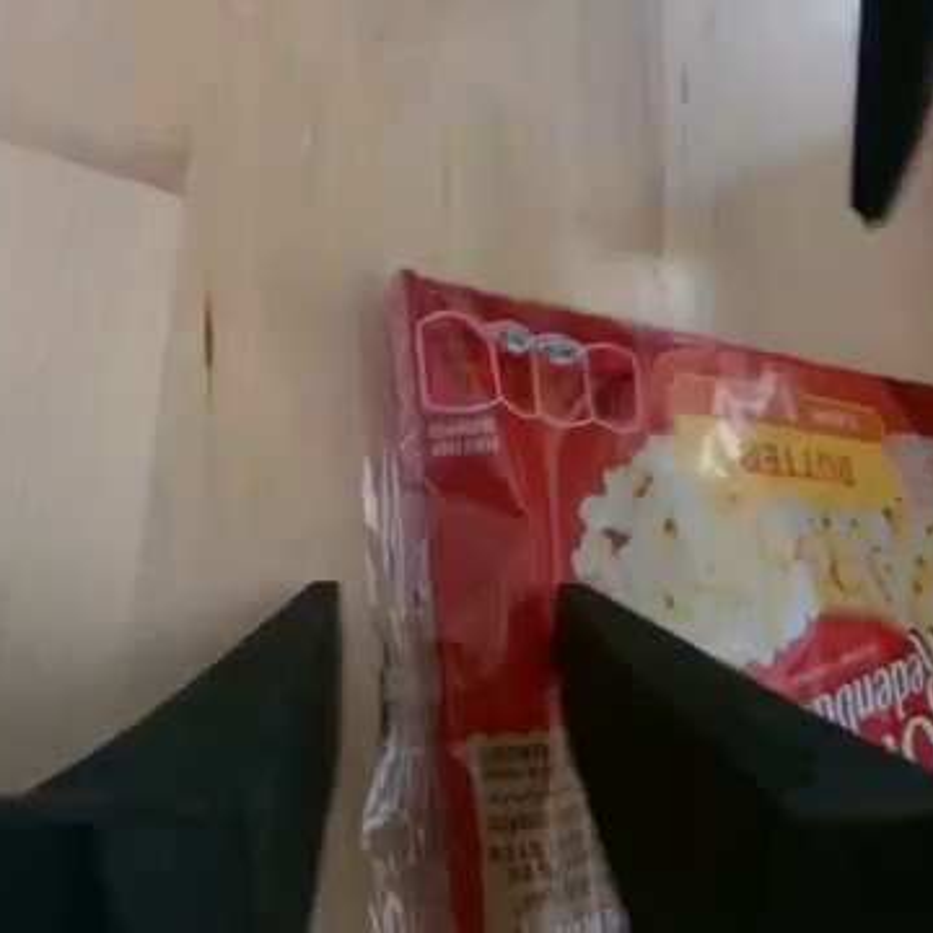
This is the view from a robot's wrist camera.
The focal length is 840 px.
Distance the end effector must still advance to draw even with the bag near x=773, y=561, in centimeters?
2.3
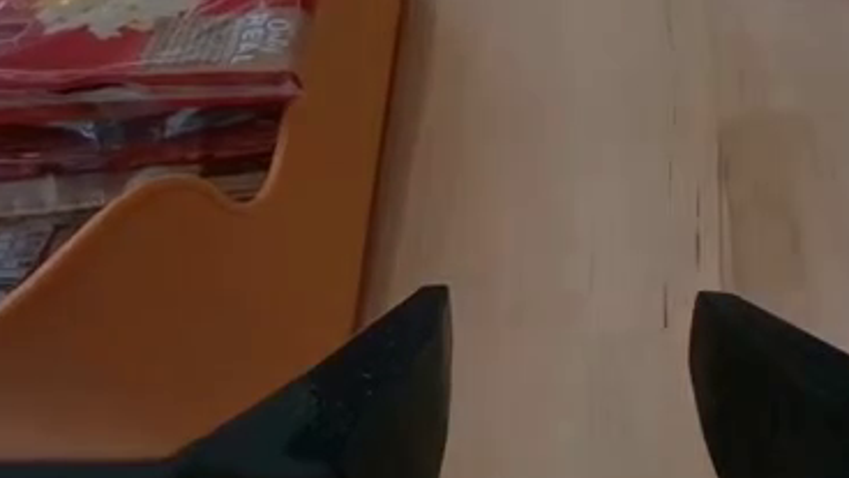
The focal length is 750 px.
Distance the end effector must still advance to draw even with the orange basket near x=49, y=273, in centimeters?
2.0
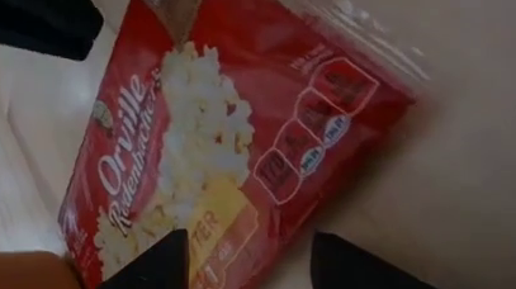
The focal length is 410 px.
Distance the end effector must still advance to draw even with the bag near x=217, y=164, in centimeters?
1.8
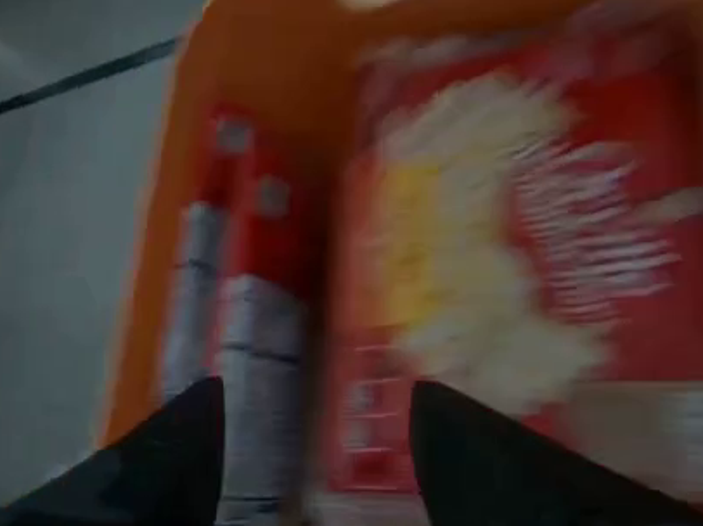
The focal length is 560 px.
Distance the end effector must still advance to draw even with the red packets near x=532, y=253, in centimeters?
4.7
